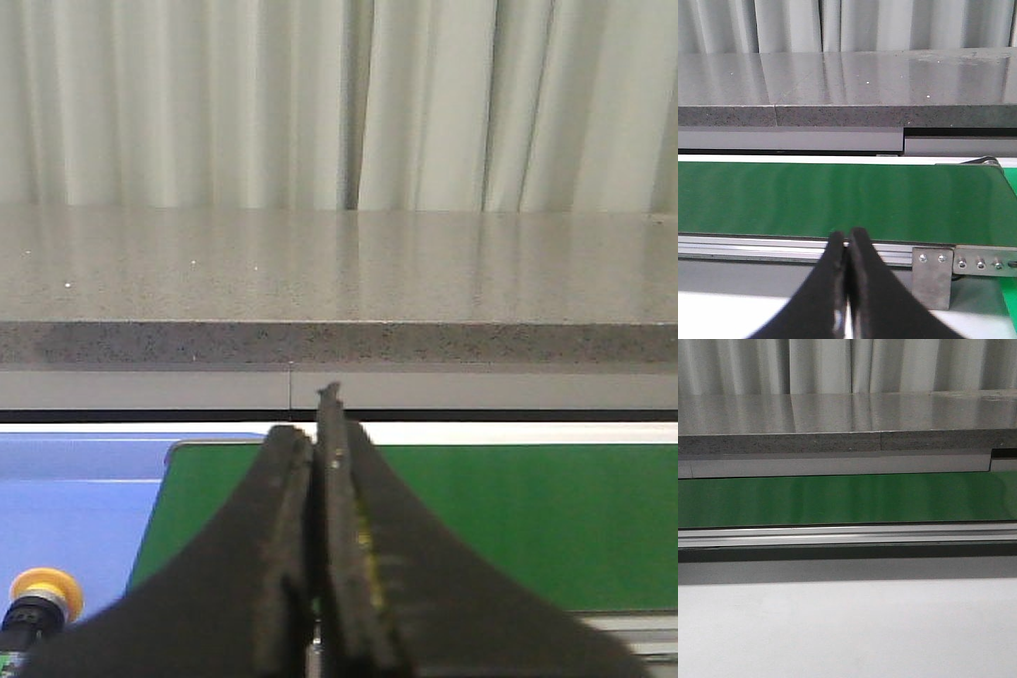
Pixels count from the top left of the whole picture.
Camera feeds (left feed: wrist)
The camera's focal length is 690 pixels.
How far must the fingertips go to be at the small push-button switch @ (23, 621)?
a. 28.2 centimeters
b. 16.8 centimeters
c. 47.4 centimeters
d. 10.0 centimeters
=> a
